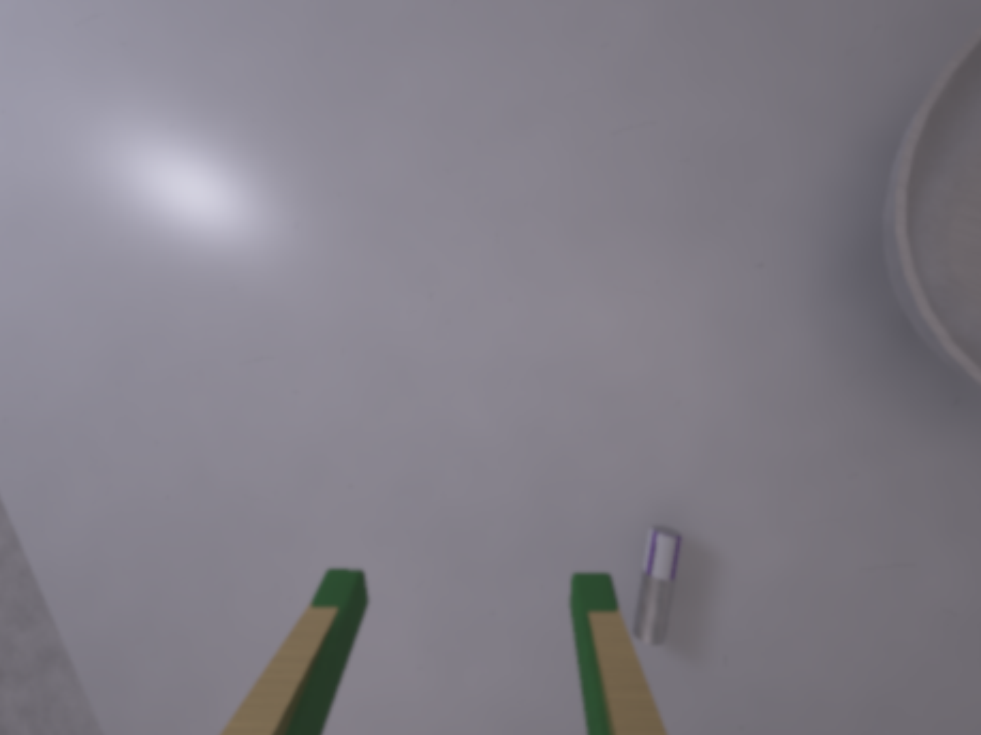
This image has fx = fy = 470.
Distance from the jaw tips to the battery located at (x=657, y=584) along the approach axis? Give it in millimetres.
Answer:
77 mm more.
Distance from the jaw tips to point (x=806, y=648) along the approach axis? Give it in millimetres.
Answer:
70 mm more.
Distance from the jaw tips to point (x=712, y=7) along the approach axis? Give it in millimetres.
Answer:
181 mm more.
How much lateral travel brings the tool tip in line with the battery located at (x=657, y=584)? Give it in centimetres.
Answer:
7.5 cm right.
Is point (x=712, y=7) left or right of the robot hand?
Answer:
The answer is right.
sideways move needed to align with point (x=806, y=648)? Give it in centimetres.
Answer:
Best guess: 14.2 cm right.
